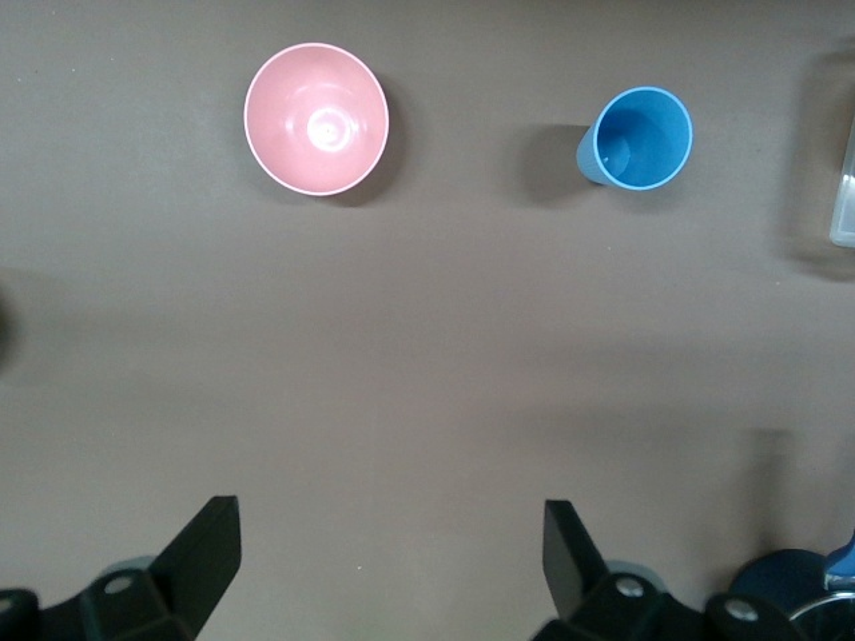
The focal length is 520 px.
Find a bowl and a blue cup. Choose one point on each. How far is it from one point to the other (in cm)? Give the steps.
Bowl: at (315, 110), depth: about 51.5 cm
Blue cup: at (636, 146), depth: about 51.2 cm
Offset in the image plane: about 32.2 cm
Depth offset = 51.5 - 51.2 = 0.3 cm
Total distance = sqrt(offset in the image plane^2 + depth offset^2) = sqrt(32.2^2 + 0.3^2) = 32.2 cm
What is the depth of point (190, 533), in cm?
12.5
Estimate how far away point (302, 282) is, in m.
0.56
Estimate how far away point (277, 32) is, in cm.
51.4
